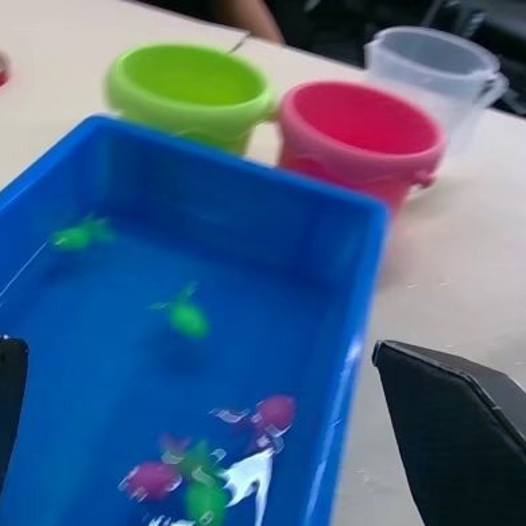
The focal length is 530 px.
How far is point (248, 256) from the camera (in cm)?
34.6
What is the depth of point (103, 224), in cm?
35.3
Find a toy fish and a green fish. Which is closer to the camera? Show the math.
Toy fish: pixel (154, 479), depth ~ 23.4 cm
Green fish: pixel (186, 317), depth ~ 30.2 cm
Compare the depths: 23.4 < 30.2
Answer: toy fish
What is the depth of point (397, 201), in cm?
35.3
